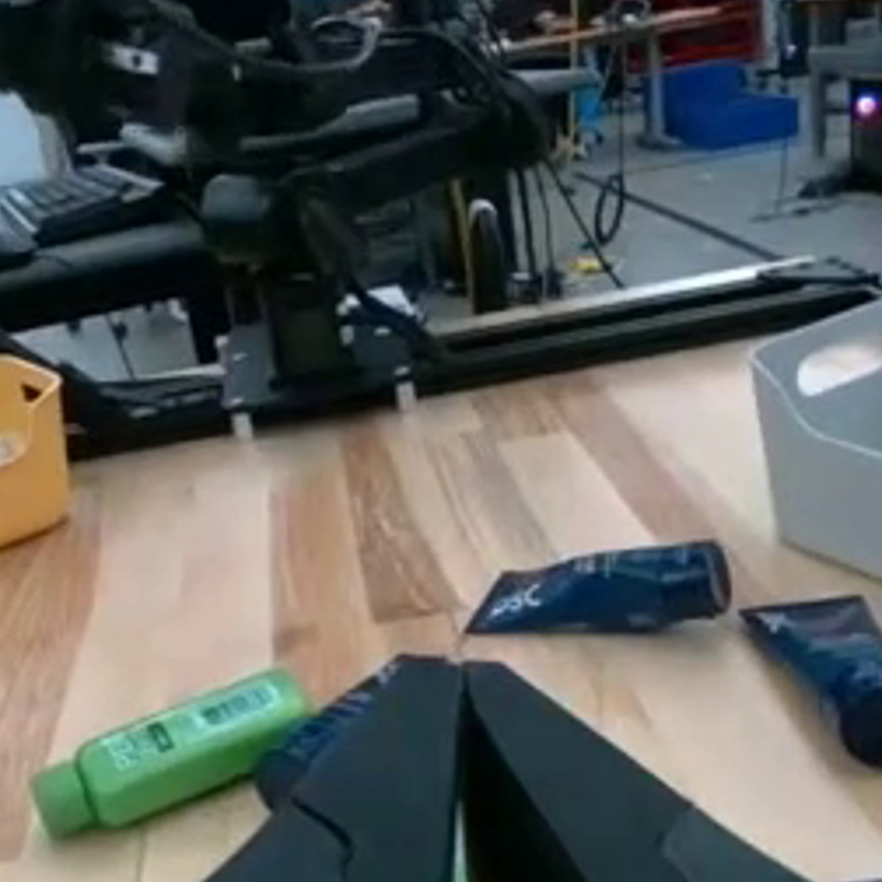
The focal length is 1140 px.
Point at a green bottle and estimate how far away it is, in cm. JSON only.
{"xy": [187, 750], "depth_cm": 38.6}
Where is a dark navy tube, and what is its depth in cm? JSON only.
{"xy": [817, 635], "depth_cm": 38.8}
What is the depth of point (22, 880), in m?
0.373
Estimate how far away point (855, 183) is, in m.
4.184
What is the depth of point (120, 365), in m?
1.196
